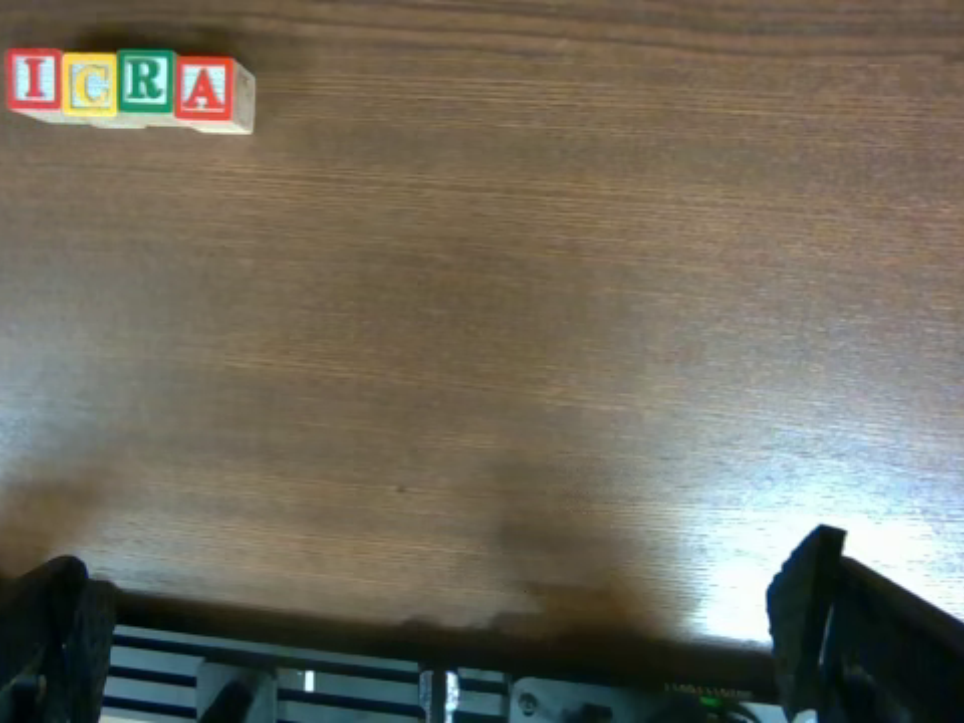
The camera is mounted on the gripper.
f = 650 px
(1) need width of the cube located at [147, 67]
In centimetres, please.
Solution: 2.7 cm.
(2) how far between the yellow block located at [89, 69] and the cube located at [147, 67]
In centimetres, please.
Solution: 3.2 cm.
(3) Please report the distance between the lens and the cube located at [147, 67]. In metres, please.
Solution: 0.322 m.
